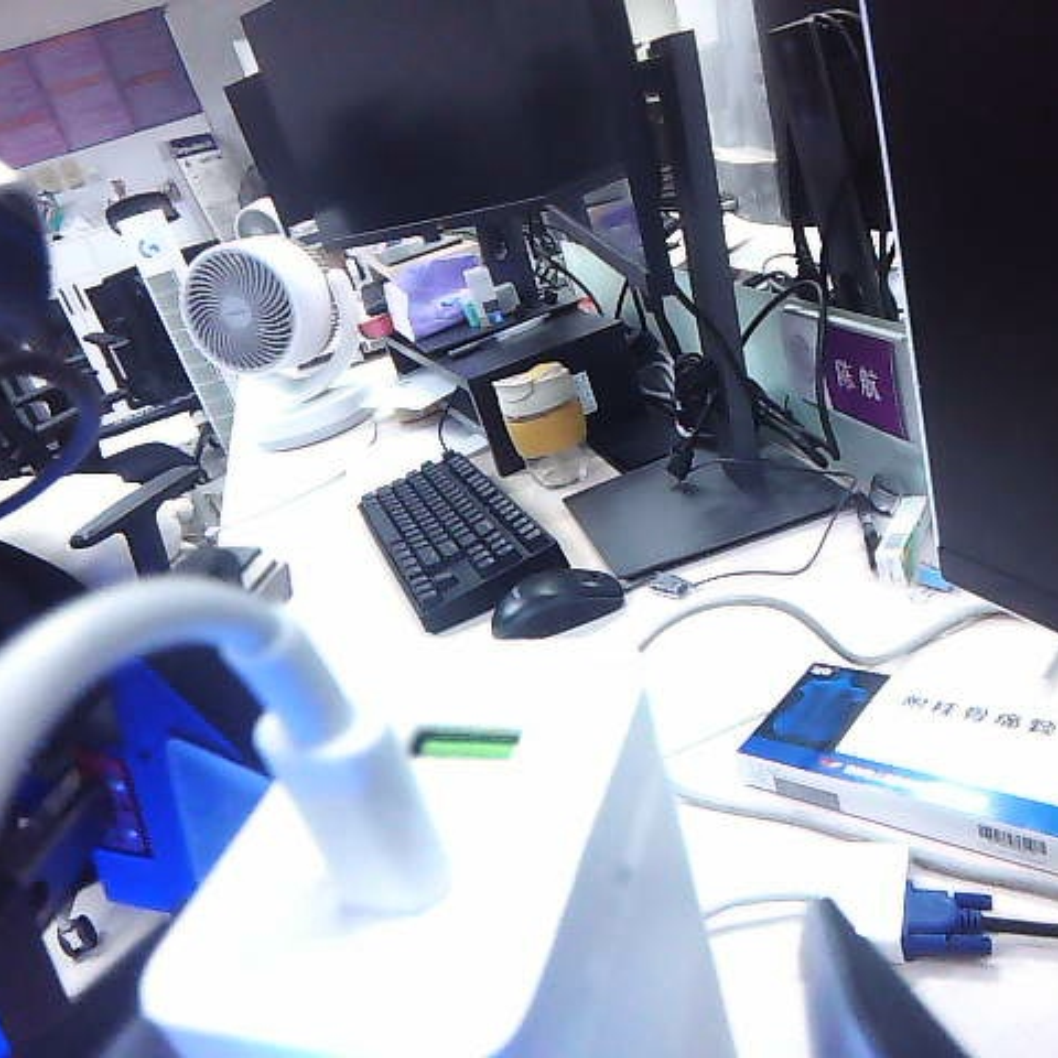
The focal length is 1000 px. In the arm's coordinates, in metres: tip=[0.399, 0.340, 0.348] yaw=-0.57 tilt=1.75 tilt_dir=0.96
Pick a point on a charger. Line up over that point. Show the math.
Charger: at (481, 924)
Spot straight below the gripper: (512, 916)
Gap right in the picture ≈ 0.002 m
Gap up in the picture ≈ -0.014 m
Picture right, in the arm's axes = (cos(yaw), sin(yaw)) = (cos(-0.57), sin(-0.57)) = (0.842, -0.540)
Picture up, in the arm's axes = (-sin(yaw), cos(yaw)) = (0.540, 0.842)
Move = gap right * picture right + gap up * picture up = 0.002 * (0.842, -0.540) + (-0.014) * (0.540, 0.842) = (-0.006, -0.013) m
Goal = tip + move = (0.399, 0.340) + (-0.006, -0.013) = (0.393, 0.327) m
Distance to move = sqrt((-0.006)^2 + (-0.013)^2) = 0.014 m
Lined up before the move (within 0.02 m)? 0.014 < 0.02, so yes
